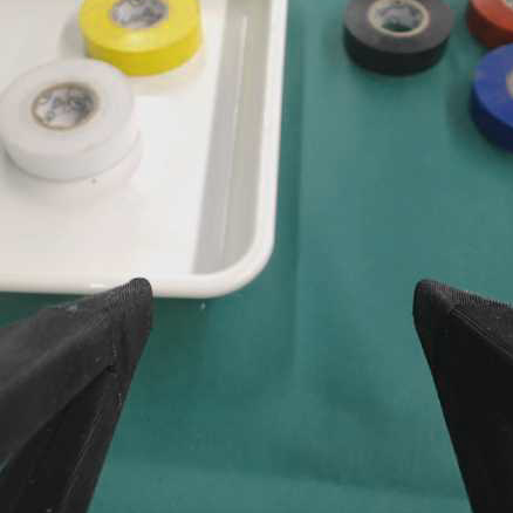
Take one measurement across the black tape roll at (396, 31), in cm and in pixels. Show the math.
Actual size ≈ 6.4 cm
Edge pixels: (344, 32), (450, 32)
Size in pixels = 450 − 344 = 106 px
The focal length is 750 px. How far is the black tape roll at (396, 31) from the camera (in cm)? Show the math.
Depth = focal length × actual size ÷ size in pixels = 750 × 6.4 ÷ 106 = 45.3 cm
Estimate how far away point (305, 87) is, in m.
0.453
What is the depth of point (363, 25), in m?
0.457
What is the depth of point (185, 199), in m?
0.405
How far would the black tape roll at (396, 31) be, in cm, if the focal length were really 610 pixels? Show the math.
Depth = focal length × actual size ÷ size in pixels = 610 × 6.4 ÷ 106 = 36.8 cm
